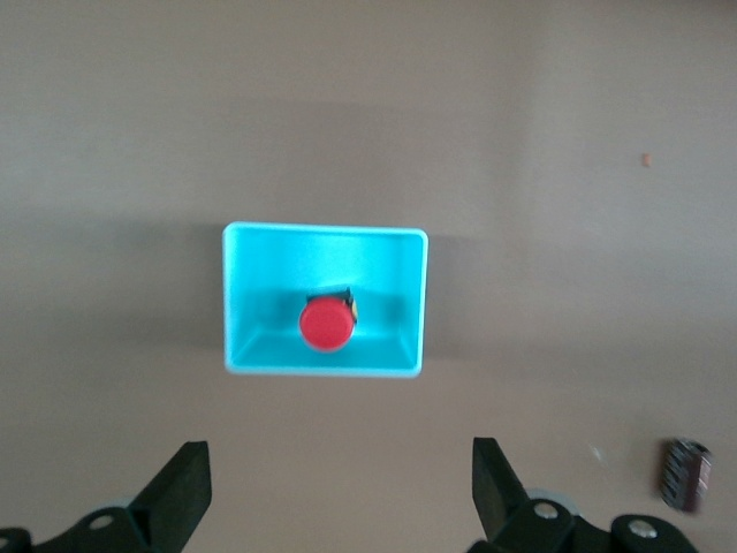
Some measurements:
What's the approach-axis offset to the red button @ (326, 319) from the fingertips? No need to be exact. Spell it out. -> Six inches.
Shift the hand to face the red button @ (326, 319): how much over and up or down? No need to be exact. Spell it out. -> Left one inch and up one inch.
